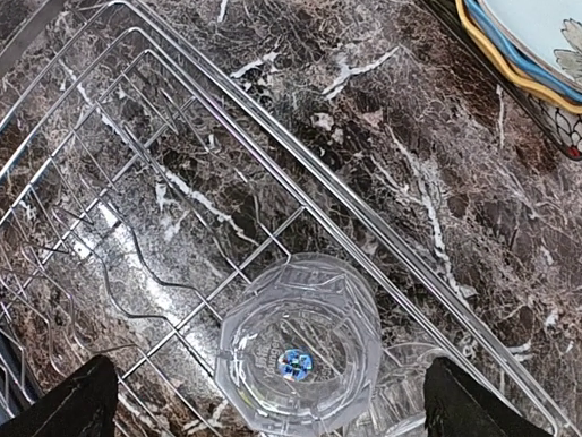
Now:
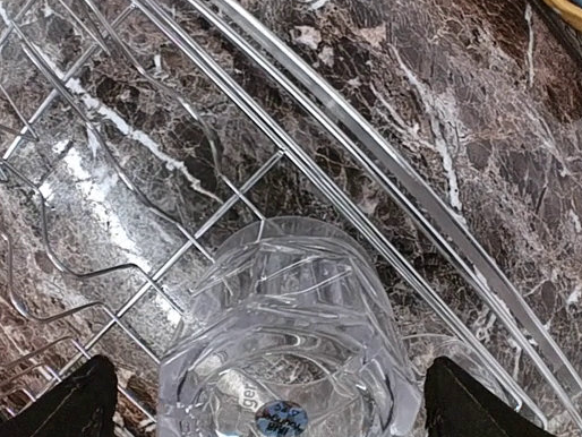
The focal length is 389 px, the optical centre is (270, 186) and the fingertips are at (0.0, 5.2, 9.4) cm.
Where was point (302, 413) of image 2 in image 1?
[308, 360]
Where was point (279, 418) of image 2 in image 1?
[293, 362]
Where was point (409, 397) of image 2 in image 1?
[375, 349]
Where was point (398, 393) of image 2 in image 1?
[368, 346]
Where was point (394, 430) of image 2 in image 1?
[365, 373]
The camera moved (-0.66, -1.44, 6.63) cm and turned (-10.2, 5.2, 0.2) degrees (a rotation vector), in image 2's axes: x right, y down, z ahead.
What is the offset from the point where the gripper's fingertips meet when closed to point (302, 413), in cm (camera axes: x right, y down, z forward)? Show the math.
Match in image 1: (308, 360)
Lens distortion: too large to triangulate
Depth by eye ≈ 8.3 cm
Right of the camera ≈ 0.8 cm
Down from the camera ≈ 5.5 cm
From the fingertips = (right, down, depth) - fingertips = (0.8, 5.5, 8.3) - (0.0, 5.2, 9.4) = (0.8, 0.3, -1.1) cm
Is that point where the fingertips would close? yes
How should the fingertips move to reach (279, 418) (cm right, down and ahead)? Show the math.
Match in image 1: (293, 362)
Lens distortion: too large to triangulate
Depth by eye ≈ 8.3 cm
Right of the camera ≈ 0.2 cm
Down from the camera ≈ 5.7 cm
From the fingertips = (right, down, depth) - fingertips = (0.2, 5.7, 8.3) - (0.0, 5.2, 9.4) = (0.2, 0.5, -1.1) cm
Is that point where the fingertips would close? yes
